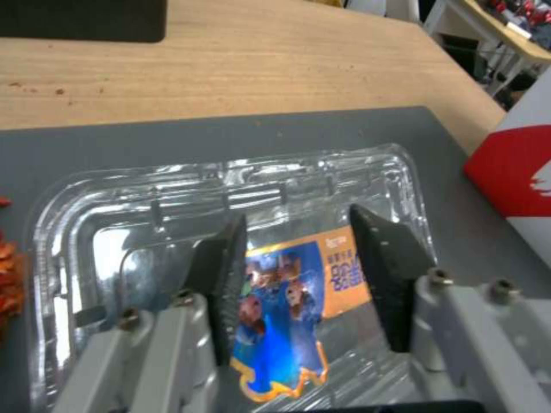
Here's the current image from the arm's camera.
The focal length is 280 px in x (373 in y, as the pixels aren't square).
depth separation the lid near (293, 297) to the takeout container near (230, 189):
0.043 metres
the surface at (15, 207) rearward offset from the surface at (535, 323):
0.102 metres
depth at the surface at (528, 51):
1.038 metres
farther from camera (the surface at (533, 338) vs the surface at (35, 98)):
the surface at (35, 98)
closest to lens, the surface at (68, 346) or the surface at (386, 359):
the surface at (68, 346)
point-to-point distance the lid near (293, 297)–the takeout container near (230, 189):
0.085 metres
